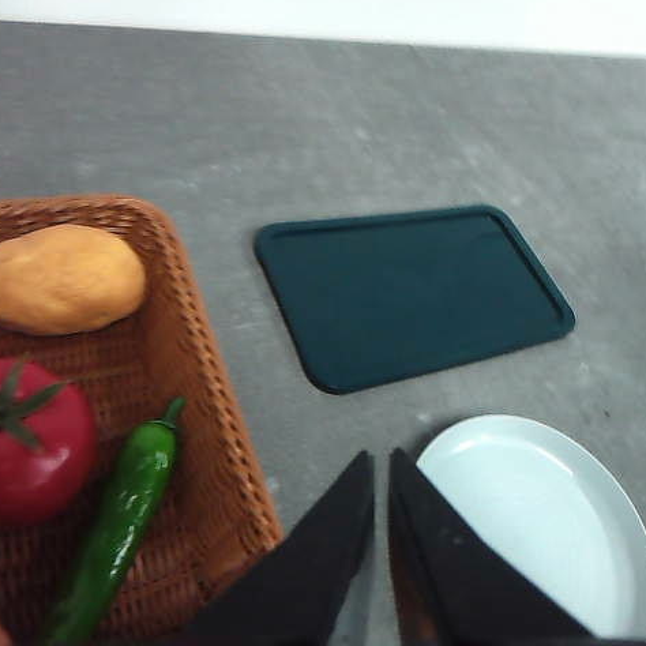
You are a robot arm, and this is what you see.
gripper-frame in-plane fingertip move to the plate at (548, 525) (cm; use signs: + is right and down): [11.6, 21.7]
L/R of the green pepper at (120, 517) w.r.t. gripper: left
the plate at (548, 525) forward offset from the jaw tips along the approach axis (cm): 25.3
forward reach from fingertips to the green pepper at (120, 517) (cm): 15.8
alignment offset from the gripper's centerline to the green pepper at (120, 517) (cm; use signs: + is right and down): [-13.5, 13.6]
